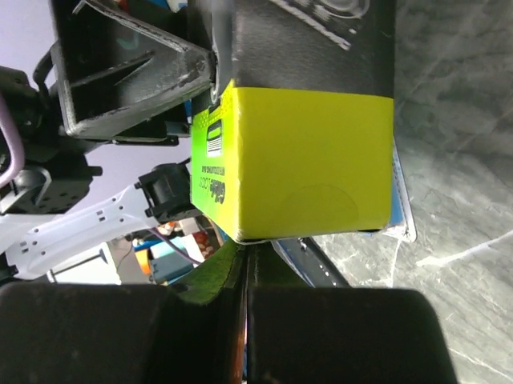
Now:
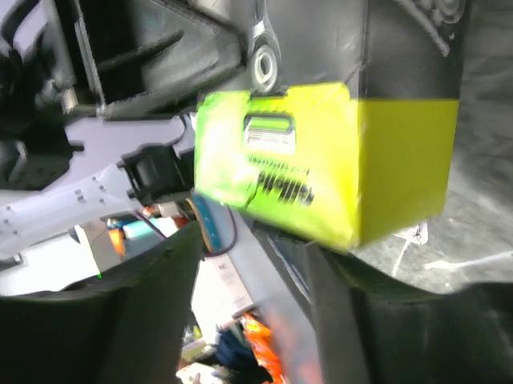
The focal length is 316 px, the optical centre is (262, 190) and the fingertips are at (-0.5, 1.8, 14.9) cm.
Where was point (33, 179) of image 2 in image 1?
[56, 203]
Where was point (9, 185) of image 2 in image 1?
[34, 209]
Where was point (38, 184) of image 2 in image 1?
[61, 207]
